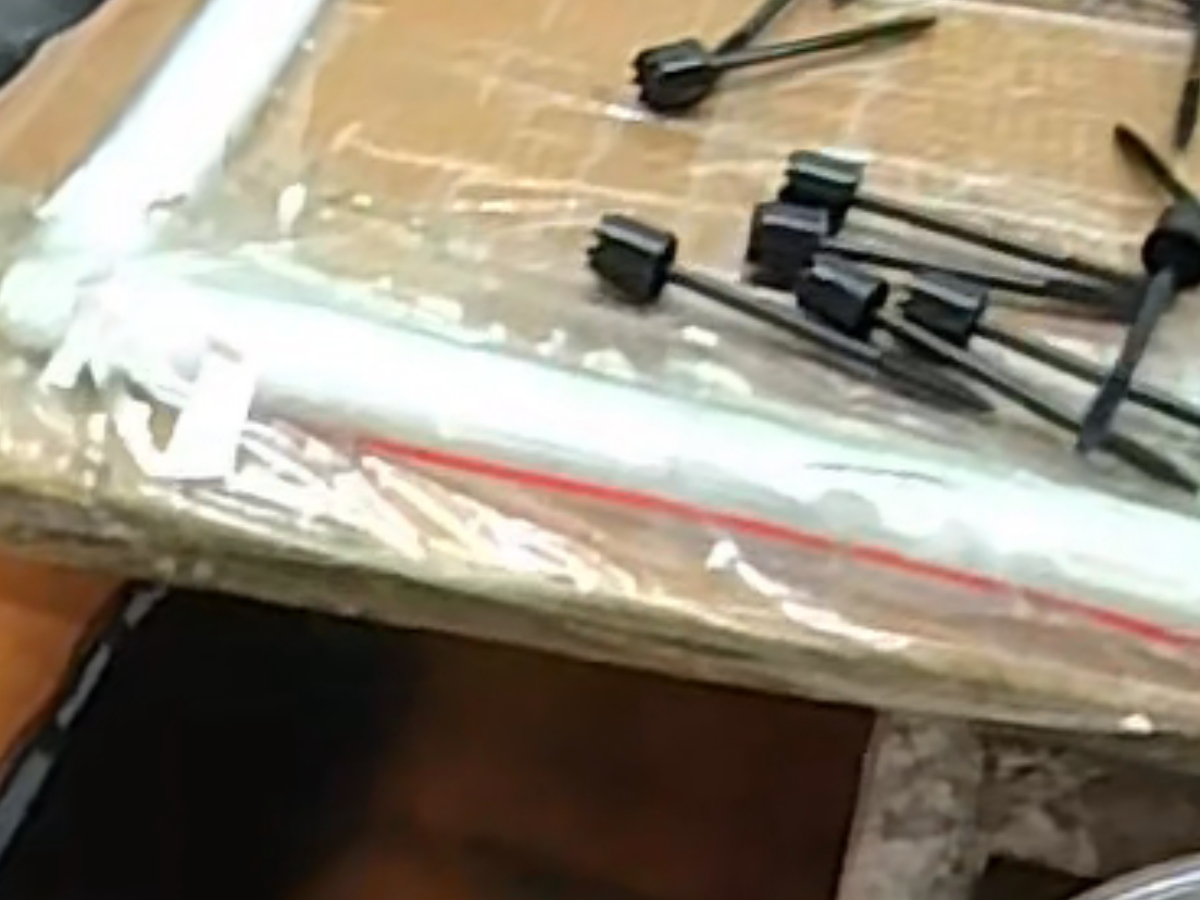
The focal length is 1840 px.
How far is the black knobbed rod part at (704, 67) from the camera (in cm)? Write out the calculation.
Edges: (643, 107), (936, 16)
Actual size ≈ 7.6 cm
Size in the image = sqrt((936 - 643)^2 + (107 - 16)^2) = 307 px
Depth = focal length * actual size / size in the image = 1840 * 7.6 / 307 = 45.6 cm
